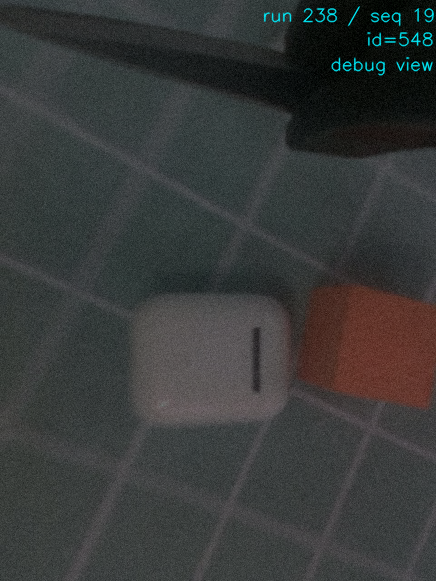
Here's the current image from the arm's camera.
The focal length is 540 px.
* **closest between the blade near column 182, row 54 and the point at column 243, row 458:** blade near column 182, row 54
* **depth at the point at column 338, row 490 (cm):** 22
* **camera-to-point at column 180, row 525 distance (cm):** 20
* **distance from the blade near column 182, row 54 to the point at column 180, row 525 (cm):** 16
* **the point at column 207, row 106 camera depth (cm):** 21
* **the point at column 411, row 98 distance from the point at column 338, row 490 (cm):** 18
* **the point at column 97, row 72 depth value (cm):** 20
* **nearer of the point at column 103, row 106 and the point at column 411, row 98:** point at column 411, row 98
